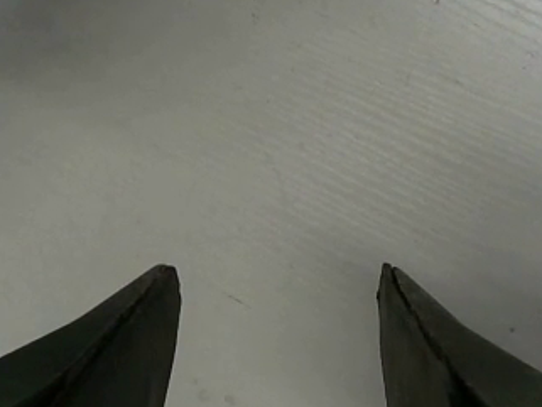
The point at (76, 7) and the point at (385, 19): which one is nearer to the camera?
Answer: point at (385, 19)
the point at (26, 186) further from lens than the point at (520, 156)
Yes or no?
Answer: yes
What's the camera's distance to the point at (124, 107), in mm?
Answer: 317
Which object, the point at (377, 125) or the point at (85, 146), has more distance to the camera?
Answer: point at (85, 146)
